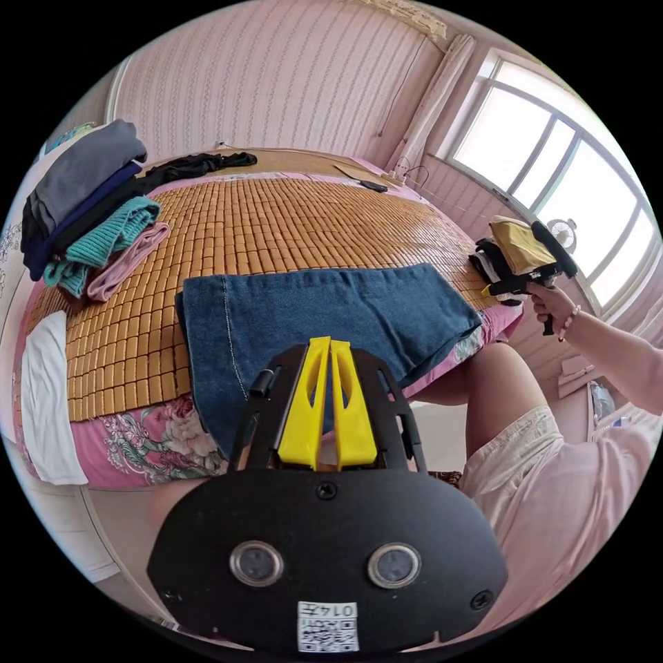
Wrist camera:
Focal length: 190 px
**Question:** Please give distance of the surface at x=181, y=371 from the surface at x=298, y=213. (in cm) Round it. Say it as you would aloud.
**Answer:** fifty-four centimetres

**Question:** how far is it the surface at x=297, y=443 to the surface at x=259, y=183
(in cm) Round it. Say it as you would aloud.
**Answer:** ninety-two centimetres

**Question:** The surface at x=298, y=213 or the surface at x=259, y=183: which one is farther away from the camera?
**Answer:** the surface at x=259, y=183

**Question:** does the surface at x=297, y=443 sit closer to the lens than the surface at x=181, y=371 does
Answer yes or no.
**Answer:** yes

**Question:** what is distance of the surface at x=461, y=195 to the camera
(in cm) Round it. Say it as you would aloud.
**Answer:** one hundred twenty-seven centimetres

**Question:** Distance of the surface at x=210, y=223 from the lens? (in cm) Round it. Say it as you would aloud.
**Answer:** forty centimetres

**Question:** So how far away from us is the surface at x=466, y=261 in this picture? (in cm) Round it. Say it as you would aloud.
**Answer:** seventy-one centimetres

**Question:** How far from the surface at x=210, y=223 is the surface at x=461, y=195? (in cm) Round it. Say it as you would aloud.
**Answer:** two hundred one centimetres

